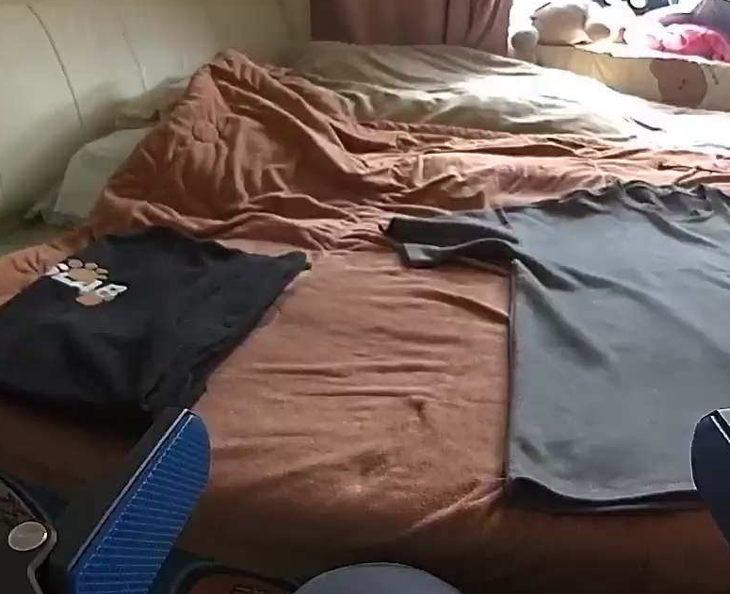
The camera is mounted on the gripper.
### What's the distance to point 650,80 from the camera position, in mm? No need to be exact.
Around 1644 millimetres.

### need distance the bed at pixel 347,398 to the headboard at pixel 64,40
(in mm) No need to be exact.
Around 903 millimetres.

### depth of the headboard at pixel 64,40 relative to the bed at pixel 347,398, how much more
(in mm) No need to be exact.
Around 453 millimetres.

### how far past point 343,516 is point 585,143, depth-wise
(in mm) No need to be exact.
Around 793 millimetres.

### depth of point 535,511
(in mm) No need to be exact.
Around 334 millimetres.

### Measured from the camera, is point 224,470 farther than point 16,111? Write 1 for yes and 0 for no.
0

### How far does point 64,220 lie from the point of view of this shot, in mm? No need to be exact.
Around 872 millimetres.

